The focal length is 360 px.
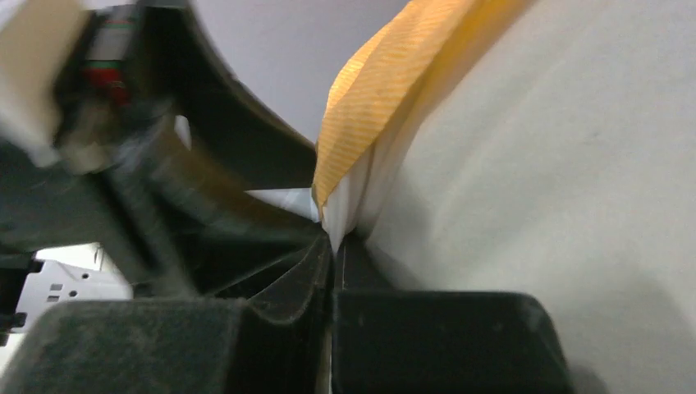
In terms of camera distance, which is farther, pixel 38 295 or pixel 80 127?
pixel 38 295

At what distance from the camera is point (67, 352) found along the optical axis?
3.2 centimetres

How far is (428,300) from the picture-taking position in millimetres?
35

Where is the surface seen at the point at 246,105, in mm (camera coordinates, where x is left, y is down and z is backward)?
(50, -41, -164)

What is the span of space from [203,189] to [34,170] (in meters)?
0.043

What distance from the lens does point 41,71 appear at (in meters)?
0.091

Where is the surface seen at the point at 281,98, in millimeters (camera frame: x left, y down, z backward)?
(114, -153, -561)

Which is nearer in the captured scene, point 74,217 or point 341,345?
point 341,345

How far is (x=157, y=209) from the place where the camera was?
106 millimetres

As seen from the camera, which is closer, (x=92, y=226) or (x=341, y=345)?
(x=341, y=345)

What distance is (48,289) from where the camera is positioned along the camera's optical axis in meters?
0.327

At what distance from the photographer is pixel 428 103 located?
128mm

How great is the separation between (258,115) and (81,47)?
7.3 centimetres

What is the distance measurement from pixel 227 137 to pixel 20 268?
304mm

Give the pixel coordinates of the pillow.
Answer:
[558,164]

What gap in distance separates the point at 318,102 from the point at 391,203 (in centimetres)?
47.9

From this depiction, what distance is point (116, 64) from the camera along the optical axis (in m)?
0.101

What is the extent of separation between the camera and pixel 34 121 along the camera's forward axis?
0.284ft
